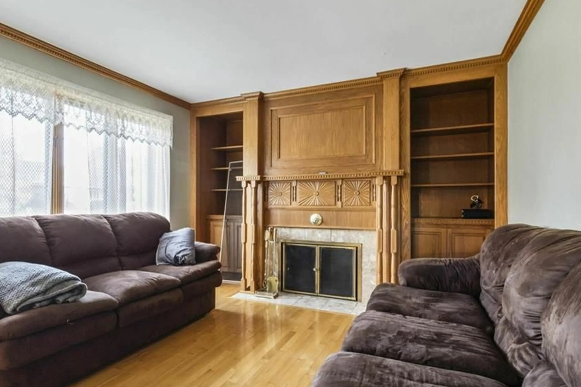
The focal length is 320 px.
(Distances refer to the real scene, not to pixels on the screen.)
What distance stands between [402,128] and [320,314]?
209 cm

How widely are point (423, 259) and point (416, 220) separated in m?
1.03

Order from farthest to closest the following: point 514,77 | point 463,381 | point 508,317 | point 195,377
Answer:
point 514,77 > point 195,377 > point 508,317 > point 463,381

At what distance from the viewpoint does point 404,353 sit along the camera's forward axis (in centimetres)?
138

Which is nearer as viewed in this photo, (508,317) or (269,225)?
(508,317)

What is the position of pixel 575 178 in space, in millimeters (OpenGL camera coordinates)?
(1471, 73, -1762)

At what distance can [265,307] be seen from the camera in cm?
332

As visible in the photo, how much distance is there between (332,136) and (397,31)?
1.35 metres

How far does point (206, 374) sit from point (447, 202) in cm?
307

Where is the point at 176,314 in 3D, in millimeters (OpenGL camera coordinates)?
(-958, -1018, -2578)

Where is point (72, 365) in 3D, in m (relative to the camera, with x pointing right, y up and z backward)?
(-1.29, -1.02, -1.77)

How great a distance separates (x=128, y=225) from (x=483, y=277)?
295cm

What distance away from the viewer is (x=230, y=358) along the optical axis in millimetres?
2182

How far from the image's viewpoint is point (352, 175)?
3.63 meters

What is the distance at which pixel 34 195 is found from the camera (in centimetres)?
257

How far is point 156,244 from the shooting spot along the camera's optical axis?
3172mm

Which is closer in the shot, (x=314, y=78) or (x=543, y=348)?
(x=543, y=348)

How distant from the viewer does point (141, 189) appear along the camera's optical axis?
3.62 meters

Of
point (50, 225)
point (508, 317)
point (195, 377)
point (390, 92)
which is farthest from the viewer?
point (390, 92)

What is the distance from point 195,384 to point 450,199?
125 inches

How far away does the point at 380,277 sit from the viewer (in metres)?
3.45

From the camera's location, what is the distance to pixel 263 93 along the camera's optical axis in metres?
4.03
